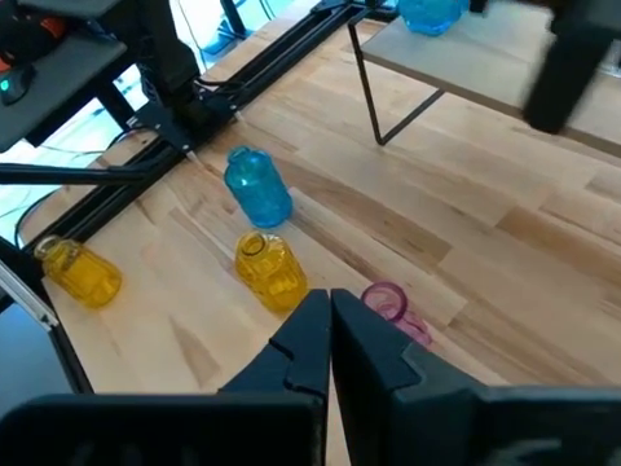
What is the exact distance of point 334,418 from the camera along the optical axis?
0.396 metres

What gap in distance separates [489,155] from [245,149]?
297mm

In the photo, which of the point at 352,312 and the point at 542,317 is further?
the point at 542,317

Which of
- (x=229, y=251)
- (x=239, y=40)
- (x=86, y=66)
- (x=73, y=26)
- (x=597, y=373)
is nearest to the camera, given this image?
(x=597, y=373)

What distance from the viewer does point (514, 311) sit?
1.333ft

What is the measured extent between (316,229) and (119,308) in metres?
0.286

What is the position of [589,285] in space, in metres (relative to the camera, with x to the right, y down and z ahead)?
(0.258, 0.049, 0.401)

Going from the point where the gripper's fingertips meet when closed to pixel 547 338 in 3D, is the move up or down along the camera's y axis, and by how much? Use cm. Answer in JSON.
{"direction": "down", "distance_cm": 7.6}

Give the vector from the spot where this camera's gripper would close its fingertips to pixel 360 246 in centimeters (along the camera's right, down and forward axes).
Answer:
(5.3, -0.2, 39.0)

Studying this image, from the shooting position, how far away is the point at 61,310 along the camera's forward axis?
58.3cm

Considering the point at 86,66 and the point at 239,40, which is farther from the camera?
the point at 239,40

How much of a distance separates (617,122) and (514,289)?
0.171 meters

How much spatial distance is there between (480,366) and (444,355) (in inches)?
1.26

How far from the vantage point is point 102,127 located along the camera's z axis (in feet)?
7.854

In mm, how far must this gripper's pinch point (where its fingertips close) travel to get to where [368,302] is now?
230

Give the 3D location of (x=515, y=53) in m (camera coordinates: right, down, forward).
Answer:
(0.188, -0.165, 0.393)

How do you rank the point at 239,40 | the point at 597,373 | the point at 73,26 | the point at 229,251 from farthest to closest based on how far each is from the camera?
the point at 239,40
the point at 73,26
the point at 229,251
the point at 597,373

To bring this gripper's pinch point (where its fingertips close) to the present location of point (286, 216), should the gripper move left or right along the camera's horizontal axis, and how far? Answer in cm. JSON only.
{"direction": "left", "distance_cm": 3.7}

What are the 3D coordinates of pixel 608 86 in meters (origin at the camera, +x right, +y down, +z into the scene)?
(0.235, -0.116, 0.341)

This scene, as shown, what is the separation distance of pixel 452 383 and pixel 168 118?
0.750m

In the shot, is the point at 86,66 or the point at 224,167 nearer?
the point at 224,167

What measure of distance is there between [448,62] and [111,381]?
51.3 cm

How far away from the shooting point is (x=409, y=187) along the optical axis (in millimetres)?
529

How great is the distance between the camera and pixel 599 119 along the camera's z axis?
0.326 m

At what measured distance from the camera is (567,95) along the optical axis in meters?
0.170

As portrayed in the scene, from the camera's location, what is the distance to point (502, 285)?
0.424 m

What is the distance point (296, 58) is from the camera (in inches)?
30.21
